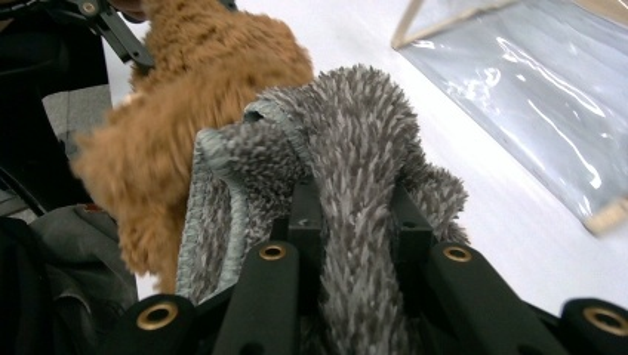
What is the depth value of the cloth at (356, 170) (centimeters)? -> 8.6 cm
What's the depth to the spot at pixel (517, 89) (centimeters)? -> 28.7 cm
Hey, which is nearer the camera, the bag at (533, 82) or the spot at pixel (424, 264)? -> the spot at pixel (424, 264)
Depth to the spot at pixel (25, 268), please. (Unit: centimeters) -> 27.3 cm
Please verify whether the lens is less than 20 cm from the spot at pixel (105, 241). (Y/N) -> N
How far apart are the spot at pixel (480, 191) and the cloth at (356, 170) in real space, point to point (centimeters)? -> 18.3 cm
